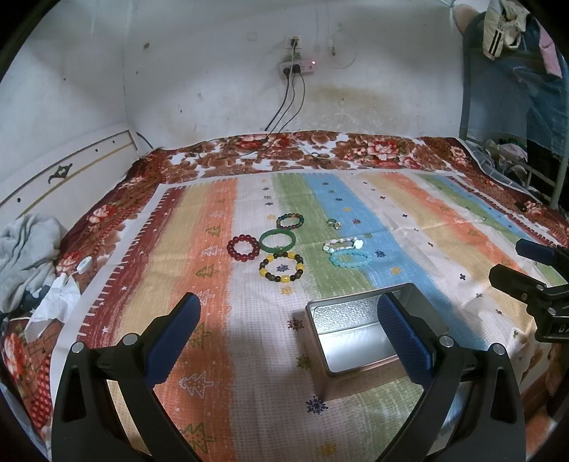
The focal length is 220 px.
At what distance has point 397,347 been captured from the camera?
8.1 centimetres

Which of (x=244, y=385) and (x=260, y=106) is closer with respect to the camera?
(x=244, y=385)

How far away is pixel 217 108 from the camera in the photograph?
982mm

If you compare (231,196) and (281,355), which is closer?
(281,355)

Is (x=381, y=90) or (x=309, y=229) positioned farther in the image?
(x=381, y=90)

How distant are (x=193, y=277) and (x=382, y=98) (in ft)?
4.198

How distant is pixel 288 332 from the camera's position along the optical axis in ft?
0.861

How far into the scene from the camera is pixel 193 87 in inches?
35.20

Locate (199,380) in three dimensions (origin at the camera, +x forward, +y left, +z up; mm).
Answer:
(193, 102, -168)

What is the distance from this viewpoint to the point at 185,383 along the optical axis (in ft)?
0.611

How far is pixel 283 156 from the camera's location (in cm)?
92.0

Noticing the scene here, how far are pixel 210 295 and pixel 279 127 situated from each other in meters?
1.019

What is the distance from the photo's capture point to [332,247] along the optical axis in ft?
1.342

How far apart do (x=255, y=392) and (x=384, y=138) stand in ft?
3.938

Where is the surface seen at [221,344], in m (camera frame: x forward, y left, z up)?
(0.238, 0.084, -0.137)

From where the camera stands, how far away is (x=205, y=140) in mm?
1065

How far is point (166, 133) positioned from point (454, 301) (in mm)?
1401

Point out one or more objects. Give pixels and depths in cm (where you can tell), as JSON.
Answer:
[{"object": "red bead bracelet", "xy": [243, 247]}, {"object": "wall power strip", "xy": [296, 66], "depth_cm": 81.7}, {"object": "yellow-and-dark bead bracelet", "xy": [281, 267]}, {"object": "pale shell bracelet", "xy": [342, 245]}, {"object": "multicolour bead bracelet", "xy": [290, 220]}, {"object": "grey cloth", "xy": [25, 255]}]
